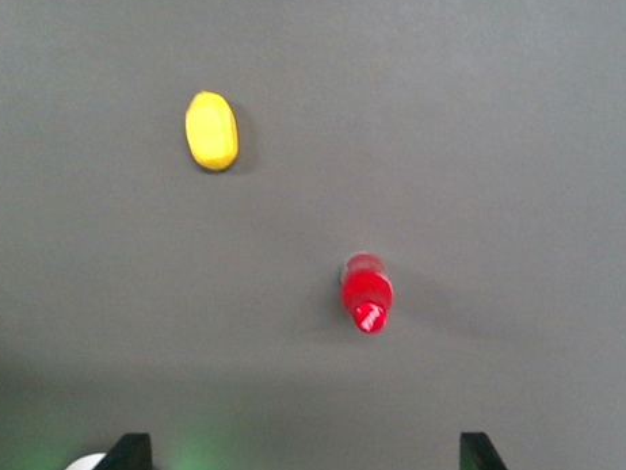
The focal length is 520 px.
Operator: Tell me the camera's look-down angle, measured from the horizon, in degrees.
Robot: 82
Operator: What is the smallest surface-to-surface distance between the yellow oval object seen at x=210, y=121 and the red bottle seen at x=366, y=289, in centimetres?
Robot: 16.4
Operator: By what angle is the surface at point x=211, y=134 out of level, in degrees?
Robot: 10
